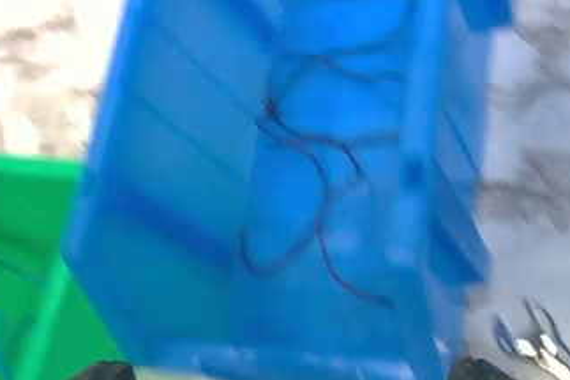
1. Which way does the silver wrench at column 539, row 343 travel if it's shoved outward, away from the photo's middle, left or right?
A) left B) right
B) right
2. If the left side of the image is trimmed away right up to the gripper, is the silver wrench at column 539, row 343 removed?
A) no B) yes
A) no
